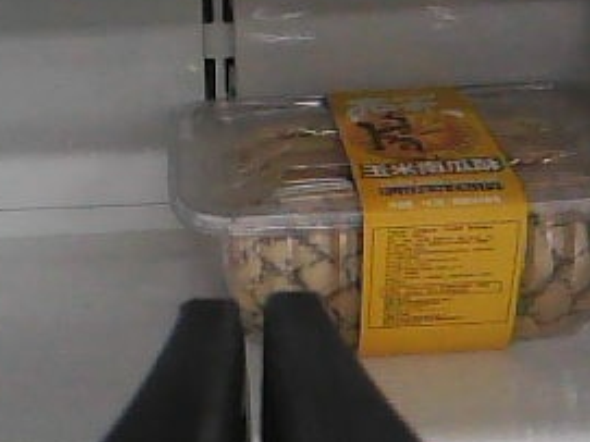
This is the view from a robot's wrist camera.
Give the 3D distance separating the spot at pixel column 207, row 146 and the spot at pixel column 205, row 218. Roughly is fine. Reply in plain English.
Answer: About 3 inches.
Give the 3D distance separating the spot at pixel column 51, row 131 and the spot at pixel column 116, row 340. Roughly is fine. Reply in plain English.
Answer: About 5 inches.
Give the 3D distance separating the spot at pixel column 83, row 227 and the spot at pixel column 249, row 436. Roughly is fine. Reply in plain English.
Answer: About 19 inches.
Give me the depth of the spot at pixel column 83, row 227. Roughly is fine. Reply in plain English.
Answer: Close to 26 inches.
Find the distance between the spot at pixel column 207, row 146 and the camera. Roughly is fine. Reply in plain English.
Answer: Somewhere near 22 inches.
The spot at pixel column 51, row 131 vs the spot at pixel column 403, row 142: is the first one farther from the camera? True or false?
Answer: True.
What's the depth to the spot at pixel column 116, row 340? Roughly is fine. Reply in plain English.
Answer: That's 22 inches.
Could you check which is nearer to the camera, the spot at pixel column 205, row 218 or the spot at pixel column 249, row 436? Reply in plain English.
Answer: The spot at pixel column 249, row 436, I think.
